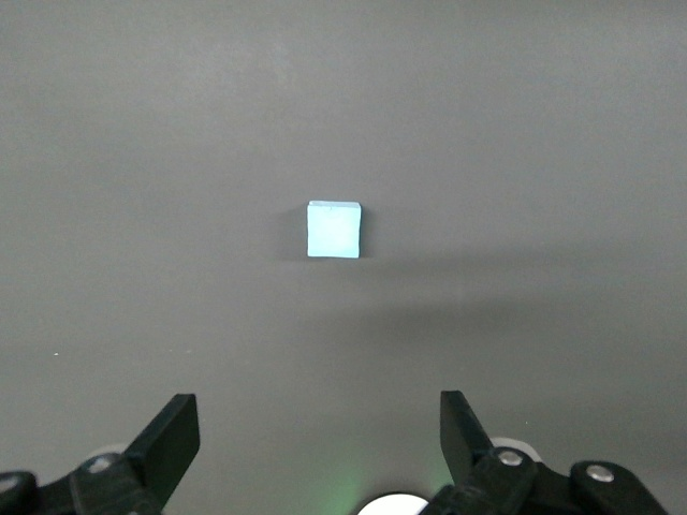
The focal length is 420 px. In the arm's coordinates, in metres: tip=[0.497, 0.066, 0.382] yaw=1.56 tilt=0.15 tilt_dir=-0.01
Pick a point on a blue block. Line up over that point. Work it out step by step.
Blue block: at (333, 231)
Spot straight below the gripper: (337, 248)
Offset right in the picture ≈ -0.005 m
Offset up in the picture ≈ 0.022 m
Picture right, in the arm's axes = (cos(yaw), sin(yaw)) = (cos(1.56), sin(1.56)) = (0.011, 1.000)
Picture up, in the arm's axes = (-sin(yaw), cos(yaw)) = (-1.000, 0.011)
Move = offset right * picture right + offset up * picture up = -0.005 * (0.011, 1.000) + 0.022 * (-1.000, 0.011) = (-0.022, -0.005) m
Goal = tip + move = (0.497, 0.066) + (-0.022, -0.005) = (0.475, 0.061) m
Length of the move = sqrt((-0.022)^2 + (-0.005)^2) = 0.023 m
Lined up before moving (within 0.02 m)? 0.023 >= 0.02, so no
